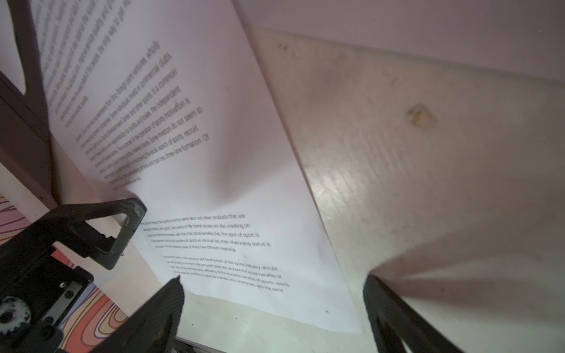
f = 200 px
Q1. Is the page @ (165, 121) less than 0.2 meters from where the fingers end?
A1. yes

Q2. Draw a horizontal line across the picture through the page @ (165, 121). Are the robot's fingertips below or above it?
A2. below

